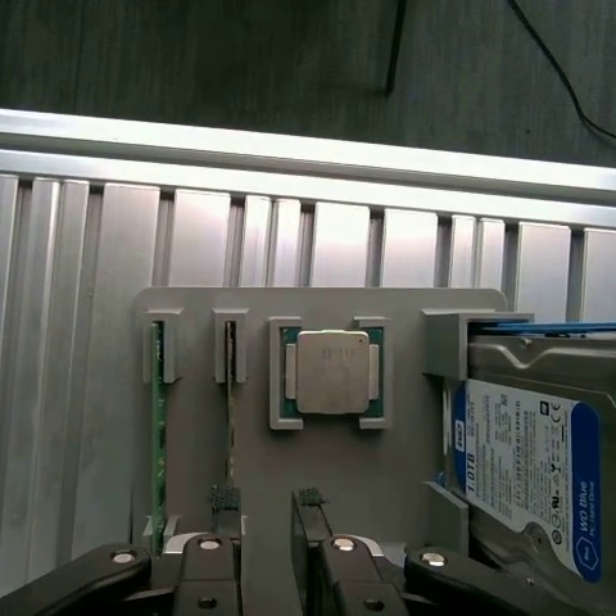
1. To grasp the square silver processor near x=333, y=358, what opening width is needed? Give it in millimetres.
38 millimetres.
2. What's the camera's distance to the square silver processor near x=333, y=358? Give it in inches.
10 inches.
